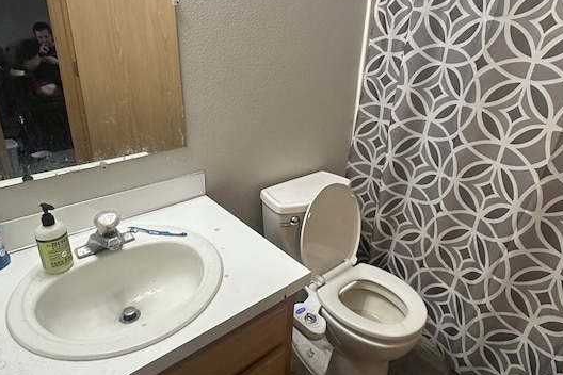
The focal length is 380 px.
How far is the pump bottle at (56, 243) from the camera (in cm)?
88.2
